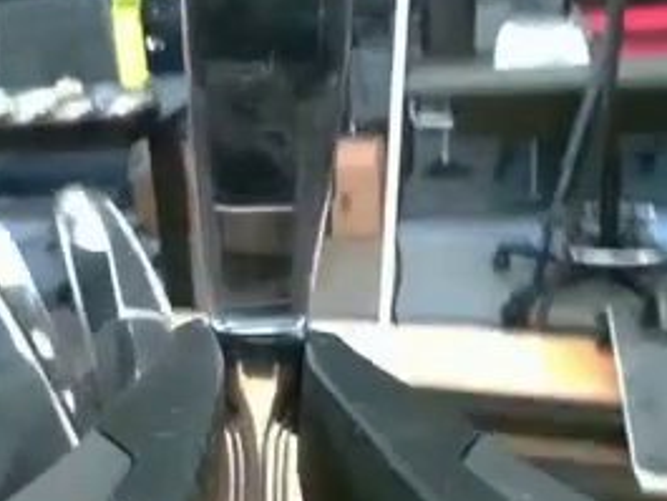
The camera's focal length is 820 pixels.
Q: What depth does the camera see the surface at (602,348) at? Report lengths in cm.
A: ~53.1 centimeters
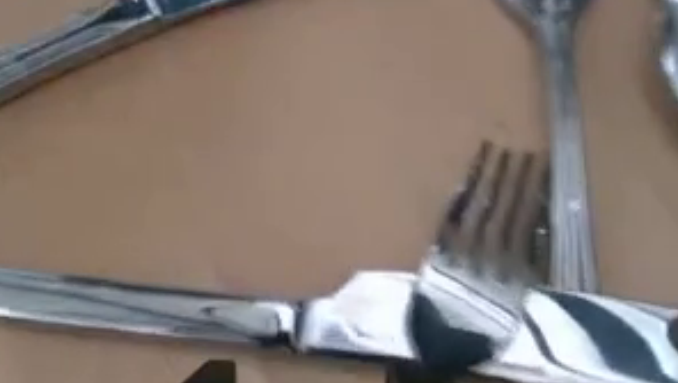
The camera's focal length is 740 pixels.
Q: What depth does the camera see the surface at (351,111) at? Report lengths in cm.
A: ~17.9 centimeters
